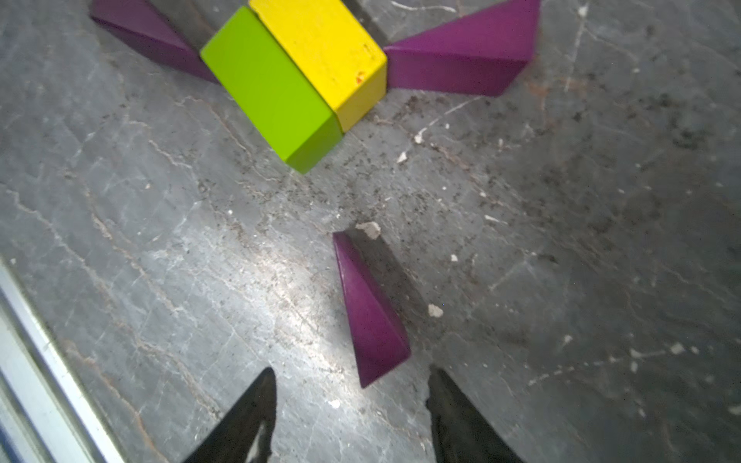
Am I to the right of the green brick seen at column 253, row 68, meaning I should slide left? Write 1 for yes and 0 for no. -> 1
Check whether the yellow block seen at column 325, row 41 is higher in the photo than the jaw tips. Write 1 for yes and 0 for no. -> 1.
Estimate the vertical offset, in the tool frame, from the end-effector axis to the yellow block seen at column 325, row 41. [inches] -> Up: 4.2 inches.
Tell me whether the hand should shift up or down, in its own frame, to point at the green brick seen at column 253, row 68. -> Up.
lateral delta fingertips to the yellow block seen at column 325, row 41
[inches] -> Left: 0.6 inches.
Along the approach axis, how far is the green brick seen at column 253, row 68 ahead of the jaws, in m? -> 0.066 metres.
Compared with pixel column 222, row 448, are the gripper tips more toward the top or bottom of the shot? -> Top.
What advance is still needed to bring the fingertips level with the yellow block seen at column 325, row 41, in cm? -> 6.7 centimetres.
